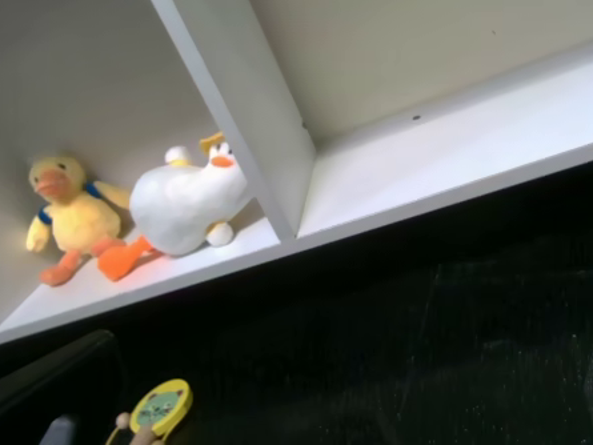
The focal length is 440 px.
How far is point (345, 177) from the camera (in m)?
0.381
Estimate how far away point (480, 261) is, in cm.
35.3
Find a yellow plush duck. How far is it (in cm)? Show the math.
Position in the image: (84, 223)
Edge pixels: (74, 273), (80, 165)
Apparent size = √((80 − 74)² + (273 − 165)²) = 108 px
Actual size ≈ 11.2 cm
Distance = focal length × actual size ÷ apparent size = 440 × 11.2 ÷ 108 = 45.6 cm
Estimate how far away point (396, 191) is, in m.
0.322
